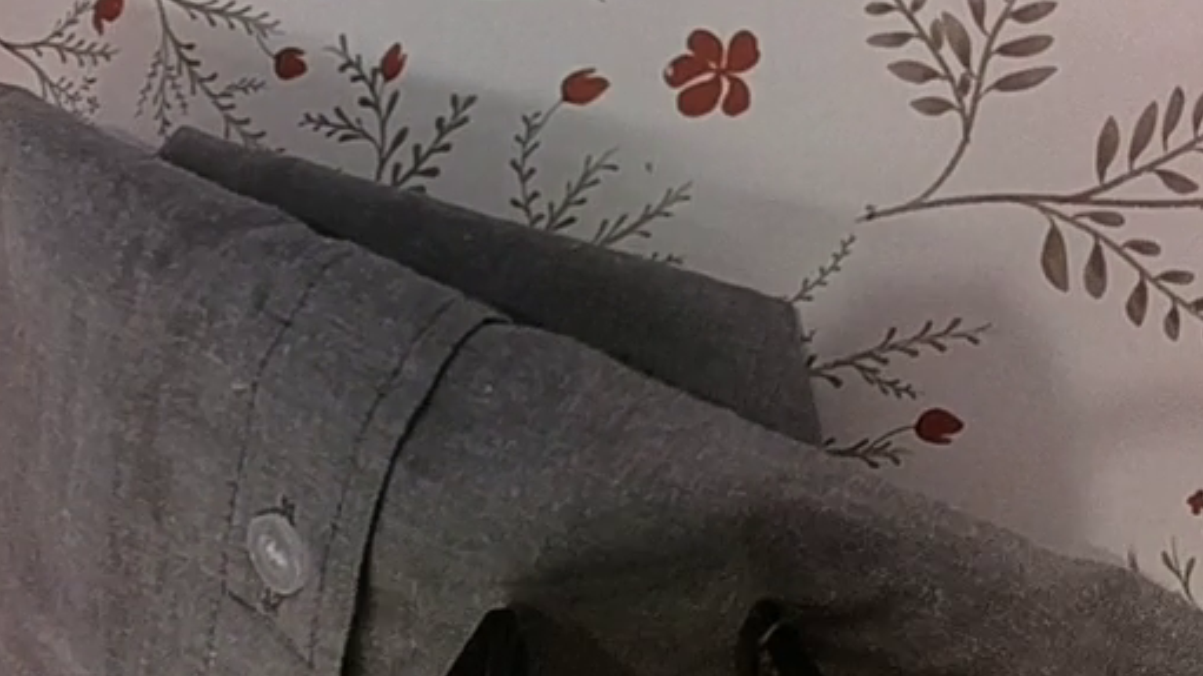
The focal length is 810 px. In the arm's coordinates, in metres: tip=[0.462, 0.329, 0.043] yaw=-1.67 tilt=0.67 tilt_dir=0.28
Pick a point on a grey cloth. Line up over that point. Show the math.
Grey cloth: at (173, 373)
Going straight down, the gripper lands at: (629, 640)
Offset right in the picture: about -0.069 m
Offset up in the picture: about 0.033 m
Picture right, in the arm's axes = (cos(yaw), sin(yaw)) = (cos(-1.67), sin(-1.67)) = (-0.099, -0.995)
Picture up, in the arm's axes = (-sin(yaw), cos(yaw)) = (0.995, -0.099)
Move = offset right * picture right + offset up * picture up = -0.069 * (-0.099, -0.995) + 0.033 * (0.995, -0.099) = (0.040, 0.065) m
New position = tip + move = (0.462, 0.329) + (0.040, 0.065) = (0.502, 0.394) m
Distance to move = sqrt(0.040^2 + 0.065^2) = 0.076 m
Lined up already (within 0.02 m)? 0.076 >= 0.02, so no
